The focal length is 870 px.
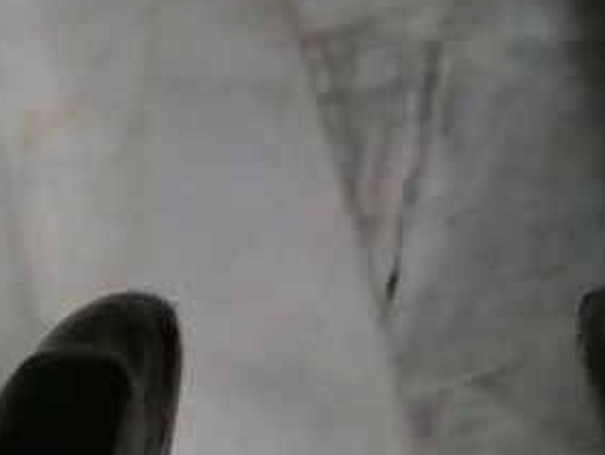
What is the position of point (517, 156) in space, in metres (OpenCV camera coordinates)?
(0.171, -0.056, 0.707)

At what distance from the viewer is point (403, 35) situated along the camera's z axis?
2.268 ft

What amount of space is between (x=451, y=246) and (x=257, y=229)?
15.5 cm

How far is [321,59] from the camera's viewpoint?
67.8 cm

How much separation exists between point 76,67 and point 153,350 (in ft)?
1.943

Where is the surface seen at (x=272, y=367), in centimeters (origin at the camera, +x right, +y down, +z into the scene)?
(-2.4, 10.8, 66.4)

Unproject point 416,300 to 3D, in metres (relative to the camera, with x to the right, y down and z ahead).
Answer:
(0.089, 0.058, 0.687)

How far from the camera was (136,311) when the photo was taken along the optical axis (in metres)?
0.090

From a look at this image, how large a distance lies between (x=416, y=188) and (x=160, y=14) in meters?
0.236

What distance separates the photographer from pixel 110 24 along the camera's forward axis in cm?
64.6

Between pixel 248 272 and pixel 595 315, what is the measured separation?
569 mm

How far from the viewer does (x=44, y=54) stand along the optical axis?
63.6cm

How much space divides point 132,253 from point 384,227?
0.195 meters

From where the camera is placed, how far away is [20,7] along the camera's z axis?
633mm

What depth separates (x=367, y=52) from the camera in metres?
0.685

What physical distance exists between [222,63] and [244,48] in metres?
0.020

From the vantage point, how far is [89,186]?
2.102 ft

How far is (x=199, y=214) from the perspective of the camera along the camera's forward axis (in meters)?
0.657
